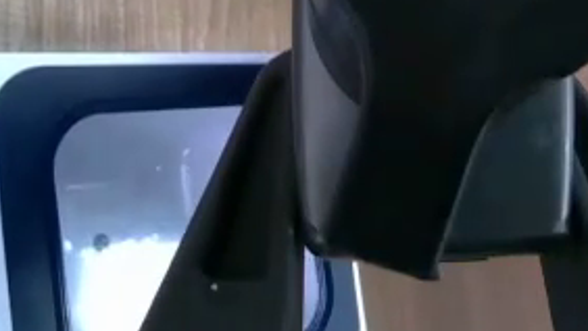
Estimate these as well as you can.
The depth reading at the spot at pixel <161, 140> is 6.4 inches.
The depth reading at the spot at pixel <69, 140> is 5.9 inches.
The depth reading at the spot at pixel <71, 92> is 5.9 inches.
